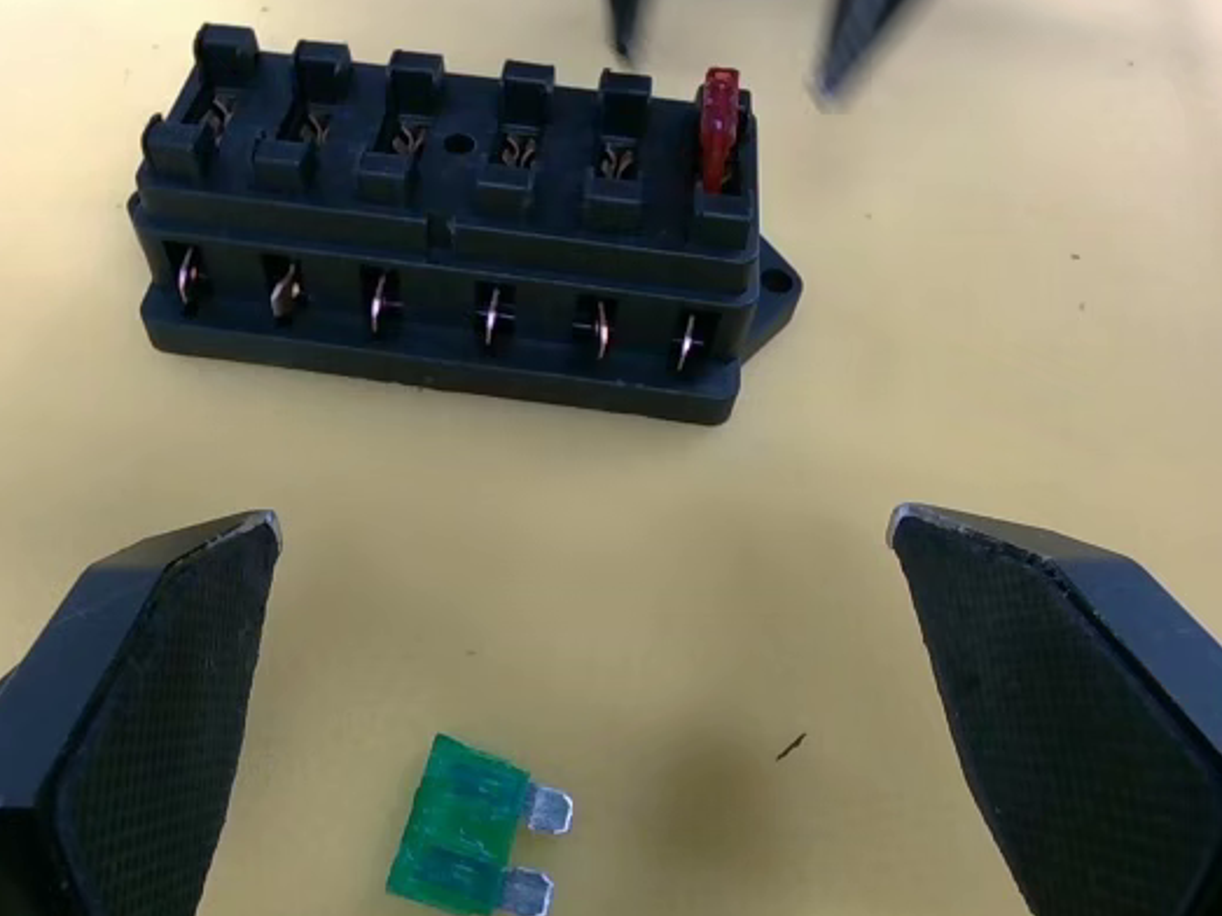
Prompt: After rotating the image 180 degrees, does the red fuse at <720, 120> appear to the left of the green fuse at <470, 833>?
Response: Yes

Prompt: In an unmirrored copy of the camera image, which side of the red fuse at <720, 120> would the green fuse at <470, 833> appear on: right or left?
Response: Left

